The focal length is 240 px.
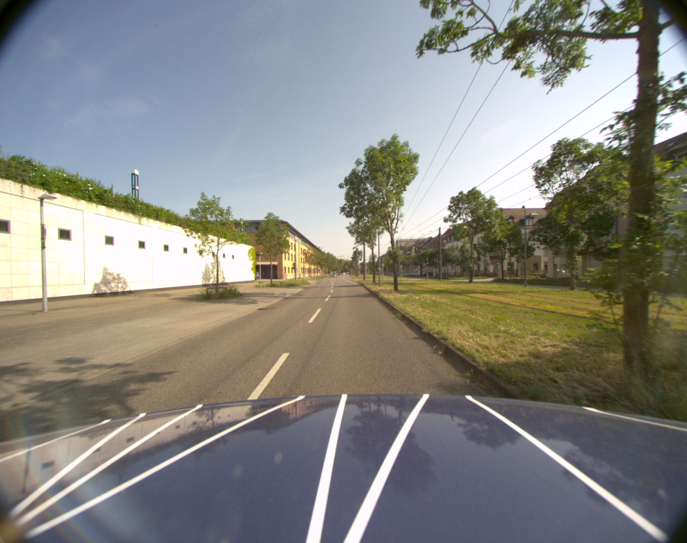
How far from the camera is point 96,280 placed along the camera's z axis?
14.5 meters

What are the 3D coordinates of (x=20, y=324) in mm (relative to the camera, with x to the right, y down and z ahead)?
(-10507, 1631, 7809)

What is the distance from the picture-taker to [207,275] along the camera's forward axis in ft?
85.8

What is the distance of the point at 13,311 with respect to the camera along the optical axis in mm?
10007

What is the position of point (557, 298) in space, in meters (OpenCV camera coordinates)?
(10.40, 1.21, 11.78)

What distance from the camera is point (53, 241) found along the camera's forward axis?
12.4 meters

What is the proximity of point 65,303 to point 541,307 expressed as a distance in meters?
22.1

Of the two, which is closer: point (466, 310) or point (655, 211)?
point (655, 211)

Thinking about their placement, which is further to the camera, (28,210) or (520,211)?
(520,211)

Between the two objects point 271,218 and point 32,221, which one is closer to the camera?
point 32,221

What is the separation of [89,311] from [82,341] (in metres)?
5.87

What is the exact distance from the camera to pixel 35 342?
238 inches

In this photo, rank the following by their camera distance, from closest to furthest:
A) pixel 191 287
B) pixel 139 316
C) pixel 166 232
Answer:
pixel 139 316
pixel 166 232
pixel 191 287

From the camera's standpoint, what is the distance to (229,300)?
590 inches

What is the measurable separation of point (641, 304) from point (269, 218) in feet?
92.1

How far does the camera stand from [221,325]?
8.28 m

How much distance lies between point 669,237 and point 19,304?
20.1 m

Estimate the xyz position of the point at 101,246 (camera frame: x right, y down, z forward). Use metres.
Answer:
(-14.98, -1.72, 14.82)

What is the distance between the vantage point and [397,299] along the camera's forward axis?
12072 mm

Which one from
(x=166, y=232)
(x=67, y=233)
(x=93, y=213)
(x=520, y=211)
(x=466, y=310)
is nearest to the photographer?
(x=466, y=310)

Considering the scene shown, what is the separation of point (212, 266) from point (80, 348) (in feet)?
76.4

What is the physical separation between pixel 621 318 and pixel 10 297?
64.5ft

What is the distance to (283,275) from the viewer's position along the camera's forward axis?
2264 inches
